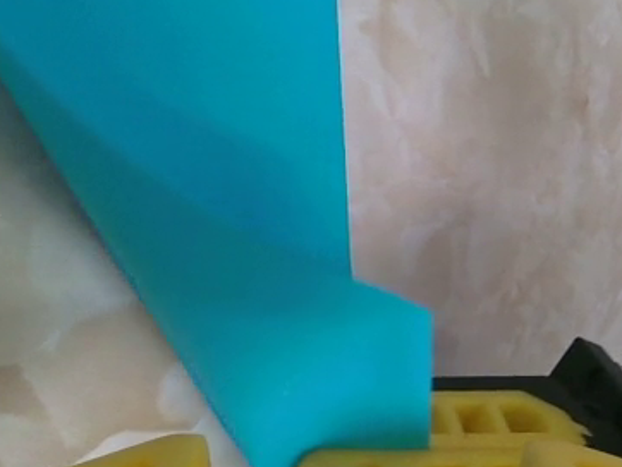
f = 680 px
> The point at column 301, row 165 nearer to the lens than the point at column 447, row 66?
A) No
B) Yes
B)
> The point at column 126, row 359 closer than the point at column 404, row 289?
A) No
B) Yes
B)
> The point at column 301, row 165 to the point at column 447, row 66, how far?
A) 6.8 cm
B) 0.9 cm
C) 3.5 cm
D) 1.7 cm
A)
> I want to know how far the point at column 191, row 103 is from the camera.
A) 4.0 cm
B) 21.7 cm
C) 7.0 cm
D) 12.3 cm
D)
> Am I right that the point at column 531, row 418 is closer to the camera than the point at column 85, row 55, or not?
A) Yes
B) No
B)
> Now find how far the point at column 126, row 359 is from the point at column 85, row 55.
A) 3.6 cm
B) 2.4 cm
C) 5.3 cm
C)
